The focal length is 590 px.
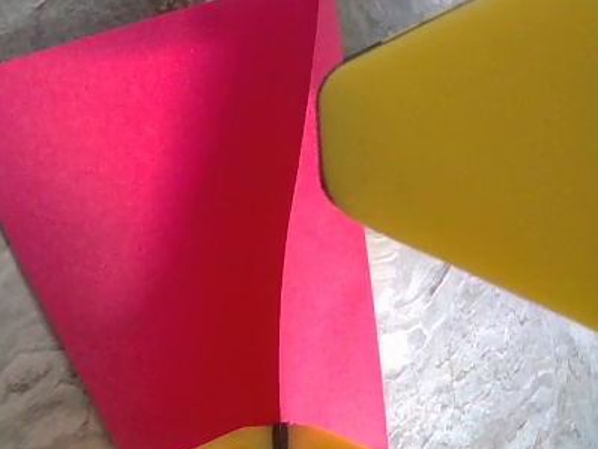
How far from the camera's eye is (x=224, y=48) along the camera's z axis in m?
0.108

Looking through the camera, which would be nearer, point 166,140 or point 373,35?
point 166,140

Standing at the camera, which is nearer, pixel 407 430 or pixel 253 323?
pixel 253 323

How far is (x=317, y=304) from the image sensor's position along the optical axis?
136mm

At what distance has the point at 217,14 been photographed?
10.7cm

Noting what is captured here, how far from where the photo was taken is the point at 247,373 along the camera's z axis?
11.2 centimetres

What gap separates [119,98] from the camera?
0.091m

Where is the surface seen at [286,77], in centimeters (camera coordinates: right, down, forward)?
(-0.3, -3.0, 12.0)

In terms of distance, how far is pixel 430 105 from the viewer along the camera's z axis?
0.174 feet

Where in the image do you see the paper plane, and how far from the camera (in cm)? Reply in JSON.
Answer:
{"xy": [158, 209], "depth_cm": 9.6}

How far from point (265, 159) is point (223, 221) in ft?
0.054

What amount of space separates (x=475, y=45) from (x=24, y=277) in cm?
6.6

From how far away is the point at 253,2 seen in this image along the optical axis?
0.375ft

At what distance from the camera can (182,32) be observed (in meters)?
0.101

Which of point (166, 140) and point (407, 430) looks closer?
point (166, 140)

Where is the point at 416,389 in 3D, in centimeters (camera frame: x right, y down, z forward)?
(3.6, 5.0, 18.0)

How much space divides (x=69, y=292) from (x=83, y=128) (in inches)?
0.95
